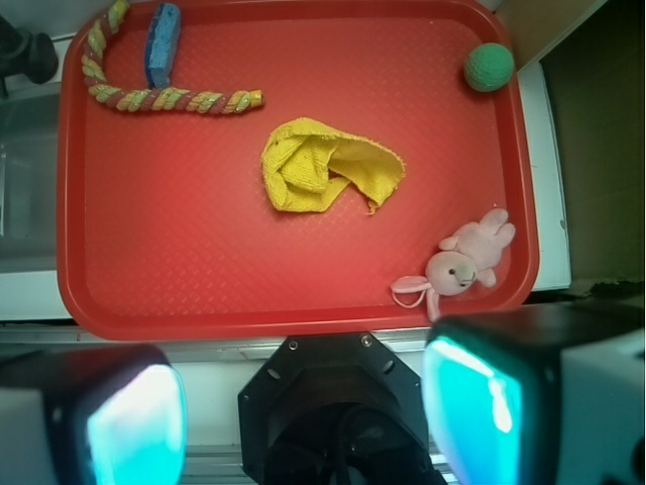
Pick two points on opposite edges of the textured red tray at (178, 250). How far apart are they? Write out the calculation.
True size ≈ 43.6 cm
Edge pixels: (59, 171), (528, 163)
Size in pixels = √((528 − 59)² + (171 − 163)²) = 469 px
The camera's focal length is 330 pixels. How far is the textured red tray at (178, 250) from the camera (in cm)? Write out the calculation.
Distance from the camera = focal length × true size ÷ size in pixels = 330 × 43.6 ÷ 469 = 30.7 cm
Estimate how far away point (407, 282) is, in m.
0.299
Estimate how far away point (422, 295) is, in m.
0.296
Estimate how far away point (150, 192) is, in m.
0.306
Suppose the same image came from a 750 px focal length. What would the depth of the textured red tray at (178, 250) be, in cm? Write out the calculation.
Distance from the camera = focal length × true size ÷ size in pixels = 750 × 43.6 ÷ 469 = 69.7 cm
